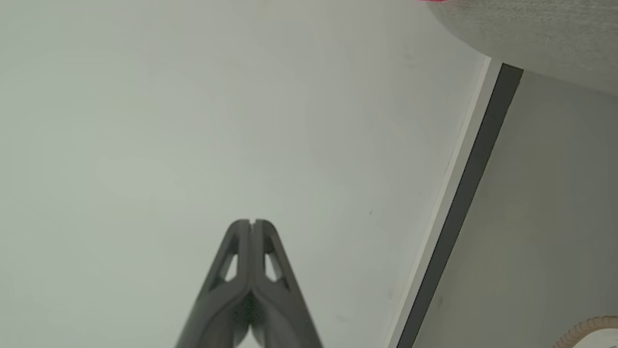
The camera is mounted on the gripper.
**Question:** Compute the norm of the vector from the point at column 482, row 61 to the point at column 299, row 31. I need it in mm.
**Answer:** Around 313 millimeters.

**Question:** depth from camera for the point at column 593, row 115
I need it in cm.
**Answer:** Around 57.4 centimeters.

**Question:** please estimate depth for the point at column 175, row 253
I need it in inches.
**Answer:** Around 28.3 inches.

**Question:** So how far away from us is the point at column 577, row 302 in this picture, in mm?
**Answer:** Around 558 millimeters.

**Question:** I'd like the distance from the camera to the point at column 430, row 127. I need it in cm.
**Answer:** Around 71.6 centimeters.

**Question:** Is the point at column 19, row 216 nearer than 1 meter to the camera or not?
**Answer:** Yes.

